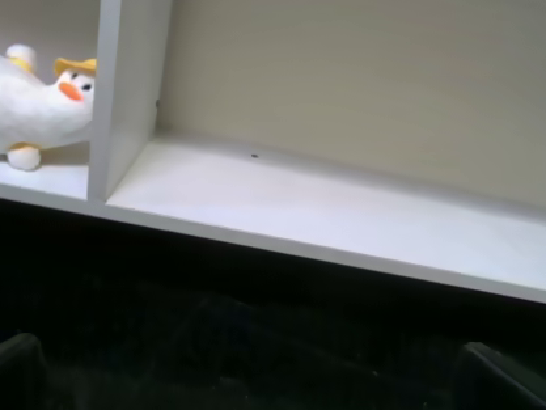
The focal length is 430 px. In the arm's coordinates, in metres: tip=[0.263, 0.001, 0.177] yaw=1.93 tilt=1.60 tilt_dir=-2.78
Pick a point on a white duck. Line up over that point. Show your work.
White duck: at (4, 102)
Going straight down, the gripper lands: below the image
Offset right in the image ≈ -0.167 m
Offset up in the image ≈ 0.210 m
Image right, in the arm's axes = (cos(yaw), sin(yaw)) = (cos(1.93), sin(1.93)) = (-0.352, 0.936)
Image up, in the arm's axes = (-sin(yaw), cos(yaw)) = (-0.936, -0.352)
Move = offset right × image right + offset up × image up = -0.167 × (-0.352, 0.936) + 0.210 × (-0.936, -0.352) = (-0.138, -0.230) m
Goal = tip + move = (0.263, 0.001) + (-0.138, -0.230) = (0.125, -0.229) m
Distance to move = √((-0.138)² + (-0.230)²) = 0.268 m
Lined up before moving (within 0.02 m)? 0.268 ≥ 0.02, so no
